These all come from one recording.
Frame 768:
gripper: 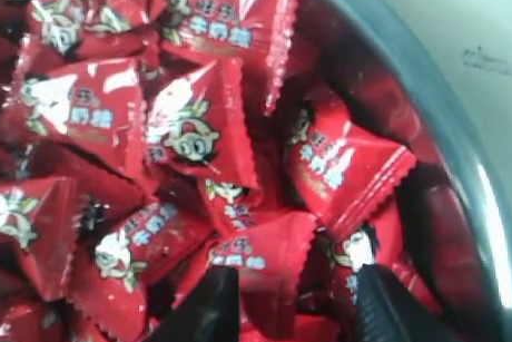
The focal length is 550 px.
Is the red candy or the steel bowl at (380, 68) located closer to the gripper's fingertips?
the red candy
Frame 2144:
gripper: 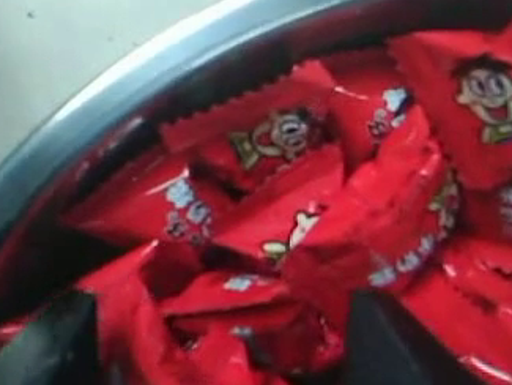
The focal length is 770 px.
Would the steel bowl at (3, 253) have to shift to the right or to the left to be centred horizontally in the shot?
right
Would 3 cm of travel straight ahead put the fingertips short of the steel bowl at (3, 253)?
no
